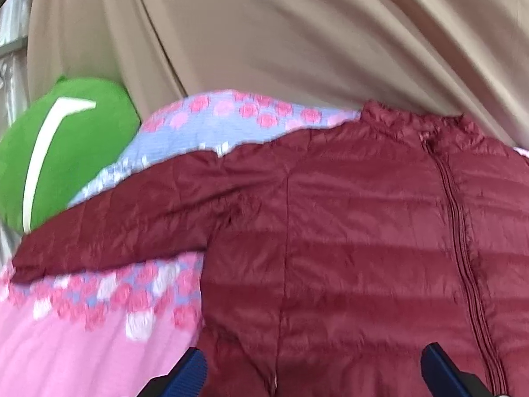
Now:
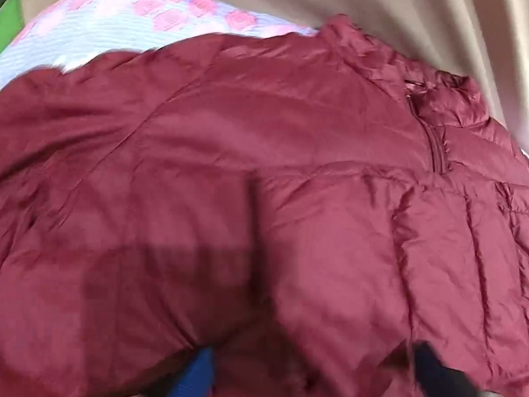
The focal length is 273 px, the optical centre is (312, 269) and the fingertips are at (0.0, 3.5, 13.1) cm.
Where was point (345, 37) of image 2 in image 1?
[377, 115]
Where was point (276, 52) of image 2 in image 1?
[341, 136]
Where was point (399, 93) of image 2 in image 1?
[415, 142]
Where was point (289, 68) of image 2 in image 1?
[351, 143]
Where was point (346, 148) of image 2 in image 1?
[390, 177]
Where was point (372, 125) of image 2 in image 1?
[401, 164]
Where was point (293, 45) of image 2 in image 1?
[349, 129]
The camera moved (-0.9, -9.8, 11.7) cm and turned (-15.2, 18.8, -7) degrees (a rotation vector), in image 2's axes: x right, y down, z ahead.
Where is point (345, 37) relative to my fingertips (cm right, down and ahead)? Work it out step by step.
Same point in image 1: (377, 115)
Lens distortion: too large to triangulate
Depth ~ 16.6 cm
Right of the camera ~ 2.7 cm
Down from the camera ~ -19.5 cm
From the fingertips = (right, down, depth) - fingertips = (2.7, -19.5, 16.6) - (0.0, 3.5, 13.1) = (2.7, -23.0, 3.5) cm
Between the fingers? no
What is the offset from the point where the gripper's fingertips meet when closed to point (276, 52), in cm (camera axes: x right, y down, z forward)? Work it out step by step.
Same point in image 1: (341, 136)
Lens distortion: too large to triangulate
Depth ~ 14.6 cm
Right of the camera ~ -2.6 cm
Down from the camera ~ -15.2 cm
From the fingertips = (right, down, depth) - fingertips = (-2.6, -15.2, 14.6) - (0.0, 3.5, 13.1) = (-2.6, -18.7, 1.5) cm
Between the fingers? no
